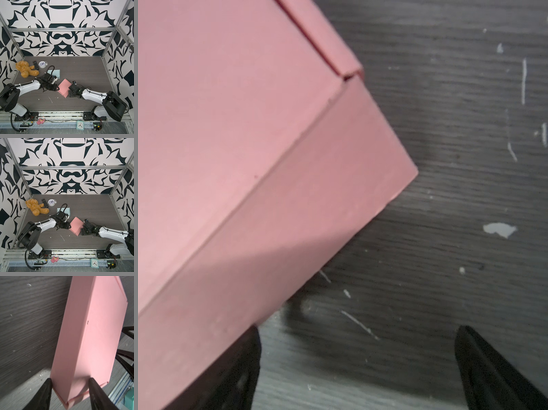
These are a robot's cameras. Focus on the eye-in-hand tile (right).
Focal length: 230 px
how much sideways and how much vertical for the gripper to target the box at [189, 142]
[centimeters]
left: 4.2 centimeters and up: 7.5 centimeters
